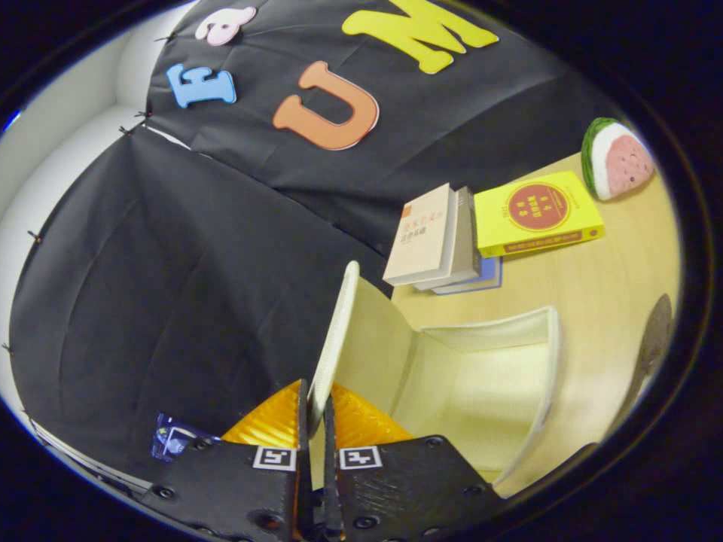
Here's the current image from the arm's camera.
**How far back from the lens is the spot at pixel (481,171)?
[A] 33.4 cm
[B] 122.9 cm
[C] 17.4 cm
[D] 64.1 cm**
[D] 64.1 cm

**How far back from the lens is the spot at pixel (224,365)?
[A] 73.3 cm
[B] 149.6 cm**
[A] 73.3 cm

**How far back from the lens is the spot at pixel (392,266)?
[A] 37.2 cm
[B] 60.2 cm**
[B] 60.2 cm

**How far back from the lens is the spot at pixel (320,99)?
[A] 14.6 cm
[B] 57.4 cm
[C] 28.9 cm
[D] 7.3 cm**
[B] 57.4 cm

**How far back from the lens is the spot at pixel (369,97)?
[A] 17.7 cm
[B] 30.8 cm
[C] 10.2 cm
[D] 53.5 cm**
[D] 53.5 cm

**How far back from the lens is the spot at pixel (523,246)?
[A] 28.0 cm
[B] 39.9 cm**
[B] 39.9 cm

